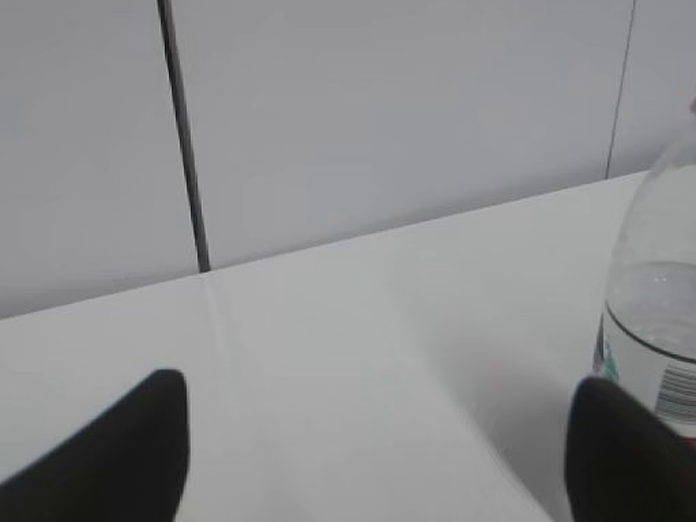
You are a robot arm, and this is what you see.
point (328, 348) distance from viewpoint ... 0.437 meters.
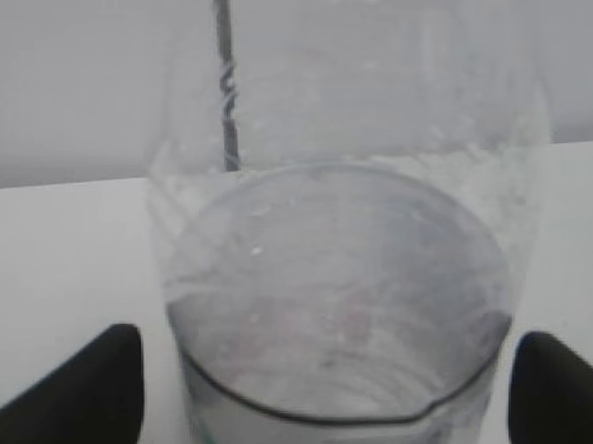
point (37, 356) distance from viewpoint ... 0.258 meters.
